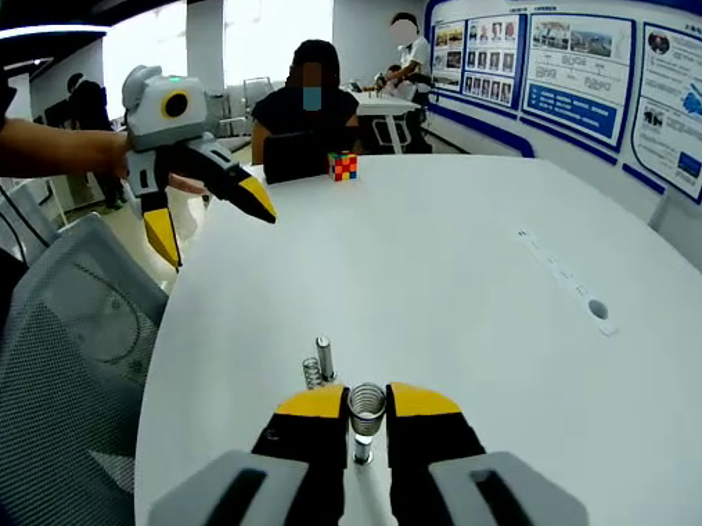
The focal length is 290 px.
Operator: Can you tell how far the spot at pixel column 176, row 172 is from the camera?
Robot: 24.5 cm.
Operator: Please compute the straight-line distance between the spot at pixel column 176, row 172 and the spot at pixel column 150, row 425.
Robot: 25.4 cm.
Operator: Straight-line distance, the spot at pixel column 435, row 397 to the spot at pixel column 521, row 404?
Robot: 21.3 cm.
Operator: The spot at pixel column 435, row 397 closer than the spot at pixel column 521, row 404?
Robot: Yes.
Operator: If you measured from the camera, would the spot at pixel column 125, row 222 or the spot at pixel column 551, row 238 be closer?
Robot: The spot at pixel column 551, row 238.
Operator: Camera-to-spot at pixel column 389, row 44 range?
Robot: 361.7 cm.
